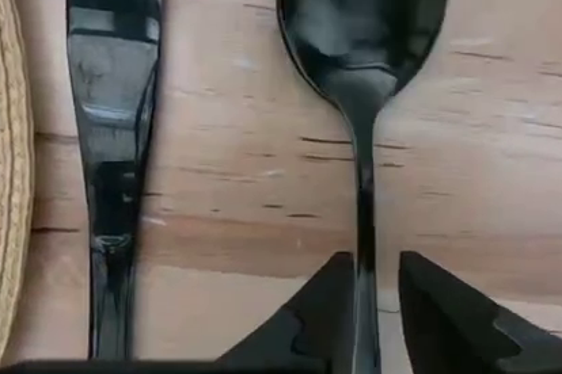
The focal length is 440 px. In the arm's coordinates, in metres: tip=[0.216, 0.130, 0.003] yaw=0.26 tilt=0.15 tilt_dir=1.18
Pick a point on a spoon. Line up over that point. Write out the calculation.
Spoon: pixel (361, 26)
Going straight down, the gripper lands at: (365, 247)
Offset right in the image ~ -0.003 m
Offset up in the image ~ 0.057 m
Image right, in the arm's axes = (cos(yaw), sin(yaw)) = (cos(0.26), sin(0.26)) = (0.966, 0.257)
Image up, in the arm's axes = (-sin(yaw), cos(yaw)) = (-0.257, 0.966)
Move = offset right * image right + offset up * image up = -0.003 * (0.966, 0.257) + 0.057 * (-0.257, 0.966) = (-0.018, 0.054) m
Target = tip + move = (0.216, 0.130) + (-0.018, 0.054) = (0.198, 0.184) m
Distance to move = sqrt((-0.018)**2 + 0.054**2) = 0.057 m
Already lined up (within 0.02 m)? 0.057 >= 0.02, so no
